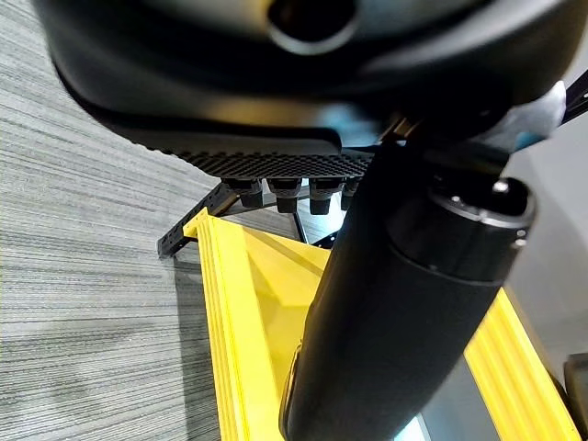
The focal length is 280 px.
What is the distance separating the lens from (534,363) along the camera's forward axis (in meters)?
0.254

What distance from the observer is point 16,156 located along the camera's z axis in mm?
540

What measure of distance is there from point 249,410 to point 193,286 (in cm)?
35.1

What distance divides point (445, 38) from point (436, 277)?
0.154 ft

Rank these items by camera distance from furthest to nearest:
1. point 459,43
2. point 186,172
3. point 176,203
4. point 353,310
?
point 186,172 → point 176,203 → point 353,310 → point 459,43

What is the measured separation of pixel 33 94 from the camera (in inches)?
24.28

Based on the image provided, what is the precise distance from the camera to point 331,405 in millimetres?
96

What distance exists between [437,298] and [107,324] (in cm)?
64.2

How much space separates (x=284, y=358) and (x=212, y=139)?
55.5 centimetres

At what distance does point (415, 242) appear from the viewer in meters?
0.064

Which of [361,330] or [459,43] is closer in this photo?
[459,43]

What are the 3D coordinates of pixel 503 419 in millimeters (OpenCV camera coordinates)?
(182, 173, 253)

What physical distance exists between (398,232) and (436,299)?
1.9cm

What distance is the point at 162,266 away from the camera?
66.5 cm

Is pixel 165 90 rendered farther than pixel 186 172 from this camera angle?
No

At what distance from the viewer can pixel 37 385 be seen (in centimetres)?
42.7

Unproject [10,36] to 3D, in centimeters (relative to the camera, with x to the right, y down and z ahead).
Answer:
(-68.5, -45.3, 62.5)

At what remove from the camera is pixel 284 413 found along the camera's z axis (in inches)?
5.20

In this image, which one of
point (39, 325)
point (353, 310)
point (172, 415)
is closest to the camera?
point (353, 310)

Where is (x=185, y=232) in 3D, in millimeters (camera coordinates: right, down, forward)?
(-267, 5, 623)

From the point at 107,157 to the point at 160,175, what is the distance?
12.5 cm

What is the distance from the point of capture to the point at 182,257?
0.715 meters

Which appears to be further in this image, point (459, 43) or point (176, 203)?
point (176, 203)
